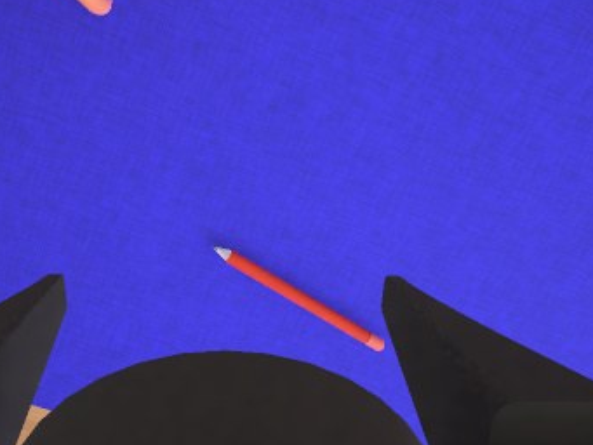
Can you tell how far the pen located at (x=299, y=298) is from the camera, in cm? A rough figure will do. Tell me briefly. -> From the lens, the pen located at (x=299, y=298) is about 37 centimeters away.
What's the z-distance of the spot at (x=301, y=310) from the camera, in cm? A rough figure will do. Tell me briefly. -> The range from the camera to the spot at (x=301, y=310) is 39 centimeters.
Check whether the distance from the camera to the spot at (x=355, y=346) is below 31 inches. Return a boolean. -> true
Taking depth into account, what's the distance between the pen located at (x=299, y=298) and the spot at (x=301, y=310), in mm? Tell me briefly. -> The distance from the pen located at (x=299, y=298) to the spot at (x=301, y=310) is 17 millimeters.
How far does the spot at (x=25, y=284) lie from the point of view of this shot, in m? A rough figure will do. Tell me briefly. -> The spot at (x=25, y=284) appears at a camera distance of 0.35 meters.
